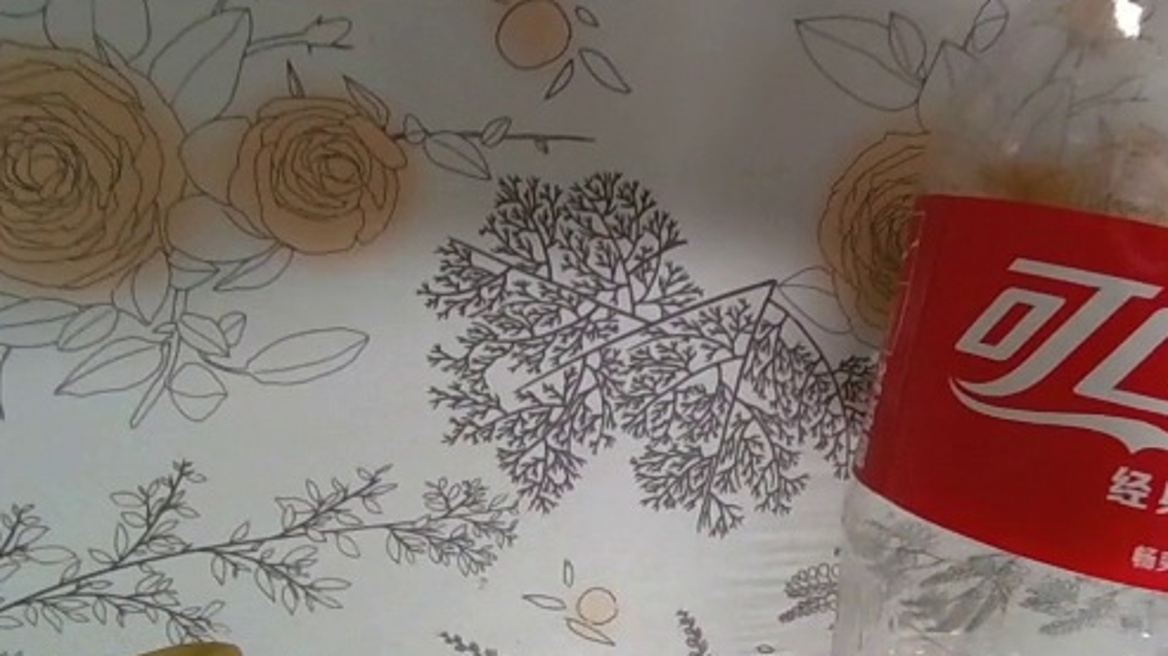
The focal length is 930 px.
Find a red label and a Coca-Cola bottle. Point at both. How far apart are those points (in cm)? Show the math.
Red label: at (1100, 380), depth ≈ 11.6 cm
Coca-Cola bottle: at (1143, 219), depth ≈ 11.7 cm
Difference in the image plane ≈ 2.1 cm
Depth difference = 11.7 - 11.6 = 0.1 cm
Distance = √(difference in the image plane² + depth difference²) = √(2.1² + 0.1²) = 2.1 cm
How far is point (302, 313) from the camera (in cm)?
15.5
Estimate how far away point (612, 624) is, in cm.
17.1
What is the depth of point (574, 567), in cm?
16.8
